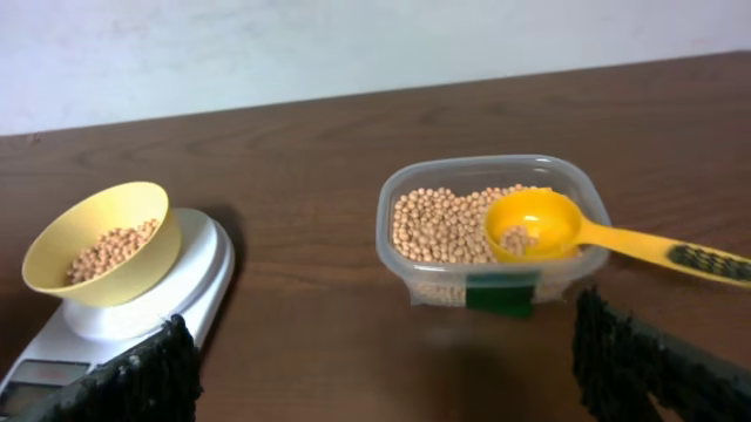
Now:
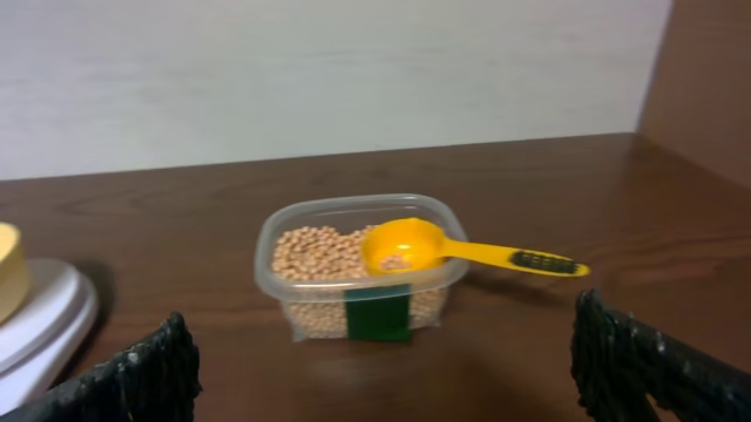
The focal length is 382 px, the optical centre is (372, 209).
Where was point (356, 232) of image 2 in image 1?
[474, 194]
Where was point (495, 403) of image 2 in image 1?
hidden
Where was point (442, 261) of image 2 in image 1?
[579, 249]
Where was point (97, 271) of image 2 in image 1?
[226, 216]
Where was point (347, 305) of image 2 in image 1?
[470, 288]
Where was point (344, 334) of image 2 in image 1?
[462, 305]
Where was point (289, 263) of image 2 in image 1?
[408, 233]
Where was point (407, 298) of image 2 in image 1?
[534, 286]
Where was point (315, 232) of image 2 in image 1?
[431, 194]
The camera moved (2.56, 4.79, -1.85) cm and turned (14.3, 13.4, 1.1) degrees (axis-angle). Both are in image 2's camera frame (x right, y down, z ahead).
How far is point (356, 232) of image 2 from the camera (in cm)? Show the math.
Match in image 1: (474, 194)
Lens distortion: small
With the camera's turn undone = (474, 194) rotated by (-14.3, -13.4, -1.1) degrees = (384, 289)
Disparity in y = 289 − 232 = 57 px
Pixels from centre = 289 − 209 = 80 px
Depth = (focal length × move down − pixels from centre × move ahead) ÷ disparity = (382 × 4.79 − 80 × (-1.85)) ÷ 57 = (1829.78 − (-148)) ÷ 57 = 1977.78 ÷ 57 = 34.7 cm
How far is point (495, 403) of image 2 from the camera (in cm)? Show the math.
Match in image 1: hidden, so can't triangulate
Estimated depth ≈ 25.1 cm
